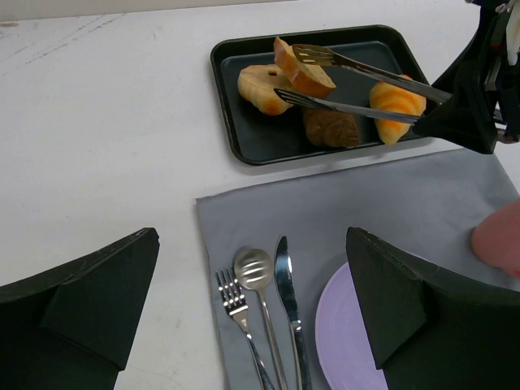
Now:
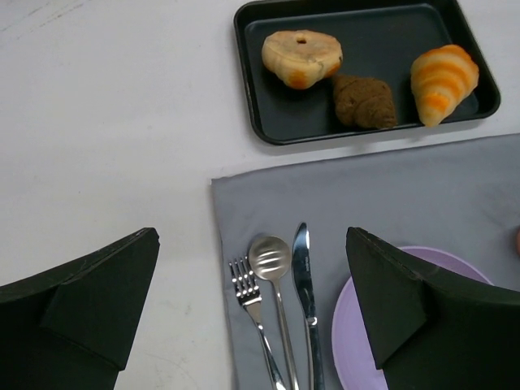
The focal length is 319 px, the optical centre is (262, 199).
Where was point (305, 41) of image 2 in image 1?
[275, 73]
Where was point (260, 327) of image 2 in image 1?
[248, 335]
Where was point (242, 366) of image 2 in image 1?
[233, 374]
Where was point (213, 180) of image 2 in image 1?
[197, 200]
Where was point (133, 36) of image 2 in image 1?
[117, 71]
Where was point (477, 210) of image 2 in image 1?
[436, 215]
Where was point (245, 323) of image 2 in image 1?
[234, 332]
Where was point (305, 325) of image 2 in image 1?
[291, 330]
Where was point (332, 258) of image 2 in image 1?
[311, 266]
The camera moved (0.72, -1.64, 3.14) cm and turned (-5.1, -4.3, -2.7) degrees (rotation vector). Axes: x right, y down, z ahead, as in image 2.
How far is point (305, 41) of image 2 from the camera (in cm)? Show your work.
Match in image 1: (275, 73)
Lens distortion: small
Corrected for the turn = (275, 73) rotated by (5.1, 4.3, 2.7) degrees = (307, 39)
Disparity in x = 307 - 305 = 2 px, too small to triangulate
Depth: about 43.7 cm
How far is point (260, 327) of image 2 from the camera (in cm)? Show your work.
Match in image 1: (248, 335)
Lens distortion: small
Corrected for the turn = (248, 335) rotated by (5.1, 4.3, 2.7) degrees = (267, 302)
Disparity in y = 302 - 327 = -25 px
Pixels from centre = 302 - 199 = 103 px
Depth = (focal length * move down - pixels from centre * move ahead) / disparity = (319 * (-1.64) - 103 * 3.14) / (-25) = (-523.16 - 323.42) / (-25) = -846.58 / (-25) = 33.9 cm
